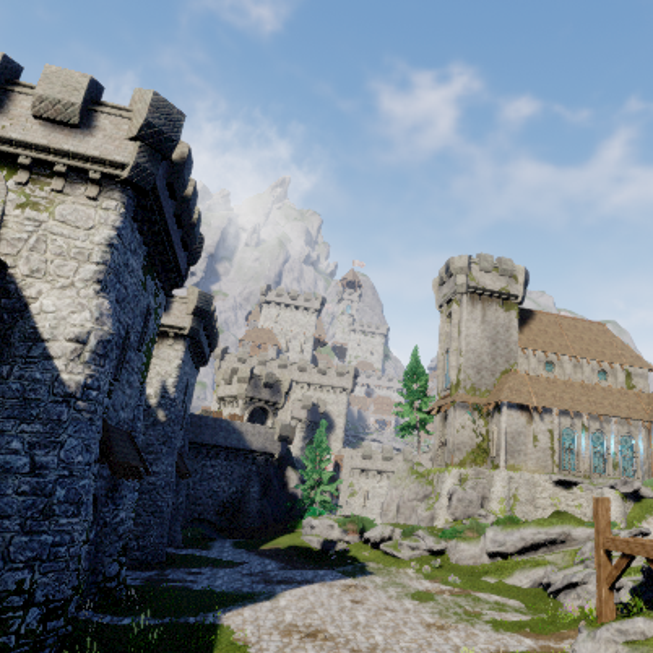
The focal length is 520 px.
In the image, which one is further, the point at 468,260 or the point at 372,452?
the point at 372,452

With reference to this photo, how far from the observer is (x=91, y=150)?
58.3 ft

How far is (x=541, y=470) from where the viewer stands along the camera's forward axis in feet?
139

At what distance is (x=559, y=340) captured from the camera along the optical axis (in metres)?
50.1

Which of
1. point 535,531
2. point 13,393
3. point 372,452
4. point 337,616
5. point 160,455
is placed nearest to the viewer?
point 13,393

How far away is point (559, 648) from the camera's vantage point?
1732cm

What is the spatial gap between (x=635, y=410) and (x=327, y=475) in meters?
30.3

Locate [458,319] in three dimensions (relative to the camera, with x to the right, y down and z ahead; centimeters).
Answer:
(1320, -70, 4966)

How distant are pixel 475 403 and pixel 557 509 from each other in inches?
437

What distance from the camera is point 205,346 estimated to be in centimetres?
4339

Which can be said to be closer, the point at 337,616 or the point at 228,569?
the point at 337,616

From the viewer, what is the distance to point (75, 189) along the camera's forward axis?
17.8m

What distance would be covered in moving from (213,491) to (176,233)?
34325 mm

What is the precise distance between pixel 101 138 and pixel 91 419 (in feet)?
29.4

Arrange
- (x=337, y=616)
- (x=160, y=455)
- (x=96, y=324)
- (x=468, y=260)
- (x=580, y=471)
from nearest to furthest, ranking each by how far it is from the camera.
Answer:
(x=96, y=324)
(x=337, y=616)
(x=160, y=455)
(x=580, y=471)
(x=468, y=260)

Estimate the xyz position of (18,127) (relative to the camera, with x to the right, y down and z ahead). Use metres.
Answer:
(-9.44, -6.25, 17.62)

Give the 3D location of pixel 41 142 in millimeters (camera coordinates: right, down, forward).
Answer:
(-8759, -5805, 17586)

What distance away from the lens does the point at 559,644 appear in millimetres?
17860

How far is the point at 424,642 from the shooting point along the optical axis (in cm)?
1740

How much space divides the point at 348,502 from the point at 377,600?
49.0 m

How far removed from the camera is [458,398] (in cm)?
4594

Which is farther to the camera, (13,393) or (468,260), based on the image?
(468,260)

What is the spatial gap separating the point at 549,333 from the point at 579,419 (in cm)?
1000
